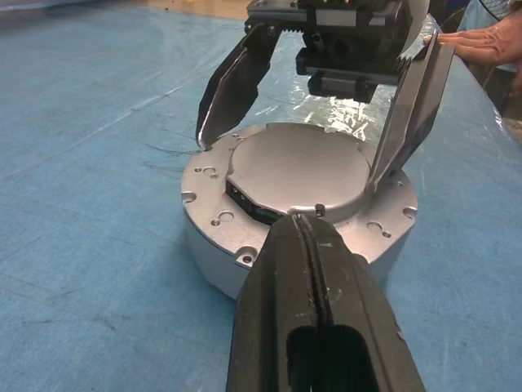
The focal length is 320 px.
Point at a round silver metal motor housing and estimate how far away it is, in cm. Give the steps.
Location: (278, 169)
Opposite edges: (187, 217), (414, 193)
Apparent size = sqrt((414 - 187)^2 + (217 - 193)^2) = 228 px
Physical size: about 8.9 cm
Depth = focal length * physical size / apparent size = 320 * 8.9 / 228 = 12.5 cm
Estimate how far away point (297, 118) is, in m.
0.26
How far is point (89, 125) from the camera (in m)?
0.23
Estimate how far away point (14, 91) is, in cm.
26.4
